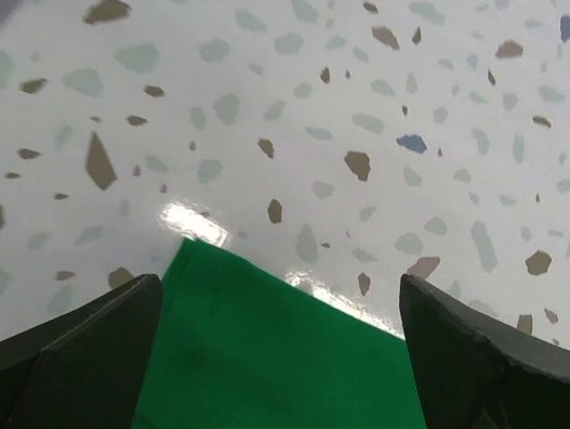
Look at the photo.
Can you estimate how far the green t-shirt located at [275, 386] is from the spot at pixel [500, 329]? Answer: My estimate is 154 mm.
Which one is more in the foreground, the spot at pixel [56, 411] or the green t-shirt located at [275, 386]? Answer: The closer one is the spot at pixel [56, 411].
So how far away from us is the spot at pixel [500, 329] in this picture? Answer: About 92 mm.
